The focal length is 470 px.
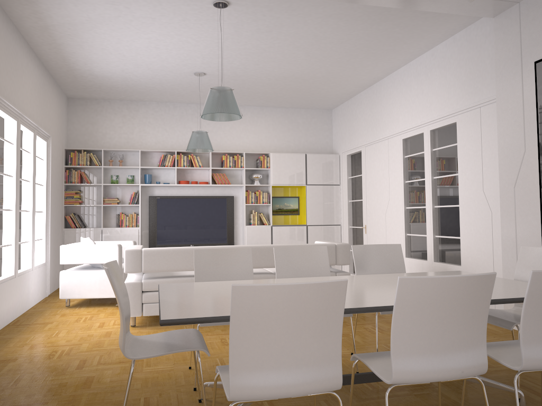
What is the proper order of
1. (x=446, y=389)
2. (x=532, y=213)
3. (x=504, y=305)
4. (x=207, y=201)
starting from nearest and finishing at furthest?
(x=446, y=389) → (x=532, y=213) → (x=504, y=305) → (x=207, y=201)

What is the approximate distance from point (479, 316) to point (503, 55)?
12.6 ft

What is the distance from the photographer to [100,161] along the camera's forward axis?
353 inches

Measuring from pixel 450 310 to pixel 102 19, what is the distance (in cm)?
506

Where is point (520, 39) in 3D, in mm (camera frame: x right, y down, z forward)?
(2521, -1556, 4741)

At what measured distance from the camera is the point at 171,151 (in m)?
9.12

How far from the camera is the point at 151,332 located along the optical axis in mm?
4871

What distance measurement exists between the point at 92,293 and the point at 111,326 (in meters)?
1.28

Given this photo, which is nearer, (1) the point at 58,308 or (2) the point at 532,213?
(2) the point at 532,213

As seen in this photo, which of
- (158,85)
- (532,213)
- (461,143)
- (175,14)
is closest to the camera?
(532,213)

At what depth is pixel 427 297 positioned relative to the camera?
1978 mm

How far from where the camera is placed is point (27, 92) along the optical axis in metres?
6.13

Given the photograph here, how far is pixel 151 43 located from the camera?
6.22 meters

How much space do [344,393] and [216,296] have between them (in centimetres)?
116

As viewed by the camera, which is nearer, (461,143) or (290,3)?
(290,3)

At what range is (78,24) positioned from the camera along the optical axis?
5.57m

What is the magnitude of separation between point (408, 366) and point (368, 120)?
690 centimetres

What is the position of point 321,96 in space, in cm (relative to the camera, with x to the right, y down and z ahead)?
(97, -187, 906)

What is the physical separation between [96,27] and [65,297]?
3491 mm

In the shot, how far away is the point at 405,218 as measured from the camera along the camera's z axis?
7271 millimetres

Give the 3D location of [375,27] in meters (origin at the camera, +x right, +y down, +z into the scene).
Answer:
(1.28, -2.04, 5.79)

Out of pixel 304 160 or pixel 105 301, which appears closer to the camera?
pixel 105 301

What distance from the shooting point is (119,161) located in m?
8.89
